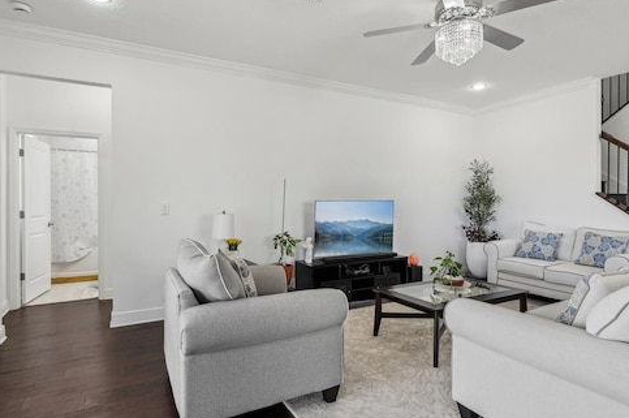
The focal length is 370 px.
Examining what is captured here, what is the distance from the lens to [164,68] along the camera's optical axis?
3.81 metres

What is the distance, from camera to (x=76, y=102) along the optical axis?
14.3 ft

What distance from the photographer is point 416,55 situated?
3.91 meters

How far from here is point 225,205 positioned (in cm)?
415

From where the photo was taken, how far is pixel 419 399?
2299 millimetres

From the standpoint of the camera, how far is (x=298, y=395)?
2.11 metres

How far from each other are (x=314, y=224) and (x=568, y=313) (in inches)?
116

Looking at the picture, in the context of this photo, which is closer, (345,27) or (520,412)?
(520,412)

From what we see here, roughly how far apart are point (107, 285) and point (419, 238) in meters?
4.28

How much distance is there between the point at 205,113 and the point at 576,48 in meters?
3.85

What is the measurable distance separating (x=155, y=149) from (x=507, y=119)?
5.00m

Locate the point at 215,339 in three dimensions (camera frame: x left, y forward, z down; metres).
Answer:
(0.48, 1.82, 0.63)

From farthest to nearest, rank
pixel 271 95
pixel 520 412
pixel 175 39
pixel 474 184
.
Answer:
1. pixel 474 184
2. pixel 271 95
3. pixel 175 39
4. pixel 520 412

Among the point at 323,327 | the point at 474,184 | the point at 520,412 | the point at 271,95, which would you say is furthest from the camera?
the point at 474,184

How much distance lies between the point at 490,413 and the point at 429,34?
3.04m

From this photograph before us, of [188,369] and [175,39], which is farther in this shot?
[175,39]

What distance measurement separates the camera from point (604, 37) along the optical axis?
3.50 m

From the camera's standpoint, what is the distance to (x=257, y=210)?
4.33 metres

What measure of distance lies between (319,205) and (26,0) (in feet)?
10.6

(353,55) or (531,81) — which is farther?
(531,81)

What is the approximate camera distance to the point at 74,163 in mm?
5708

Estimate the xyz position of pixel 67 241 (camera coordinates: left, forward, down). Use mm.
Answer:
(3762, 5622, 490)

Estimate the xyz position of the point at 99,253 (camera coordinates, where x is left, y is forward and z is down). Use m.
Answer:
(2.67, 4.60, 0.54)
